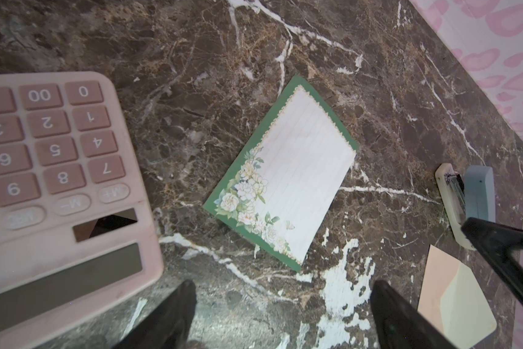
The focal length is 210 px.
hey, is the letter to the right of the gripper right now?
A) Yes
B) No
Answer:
A)
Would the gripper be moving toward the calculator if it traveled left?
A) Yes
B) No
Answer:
A)
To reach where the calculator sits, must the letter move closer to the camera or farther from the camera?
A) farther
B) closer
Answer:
B)
